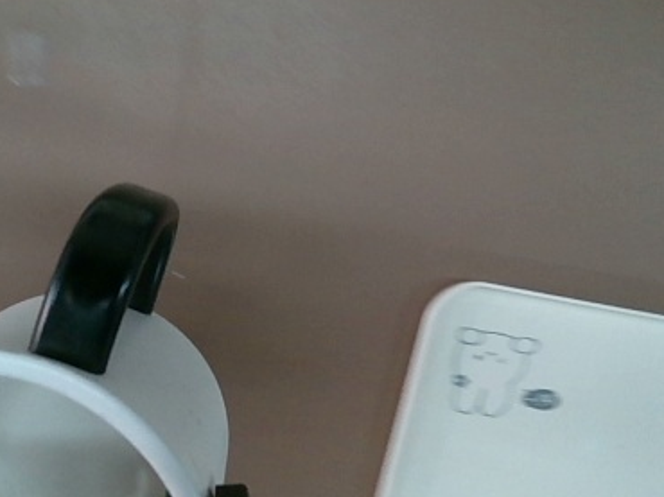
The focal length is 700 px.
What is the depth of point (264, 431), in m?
0.48
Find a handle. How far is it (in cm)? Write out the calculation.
Location: (117, 252)
Edge pixels: (75, 364), (141, 190)
Span in pixels = √((141 − 75)² + (364 − 190)²) = 186 px
Actual span ≈ 3.9 cm
Distance from the camera = focal length × actual span ÷ span in pixels = 700 × 3.9 ÷ 186 = 14.7 cm
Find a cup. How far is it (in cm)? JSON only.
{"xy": [9, 451], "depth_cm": 19.8}
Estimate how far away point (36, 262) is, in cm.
44.5
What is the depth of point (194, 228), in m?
0.45
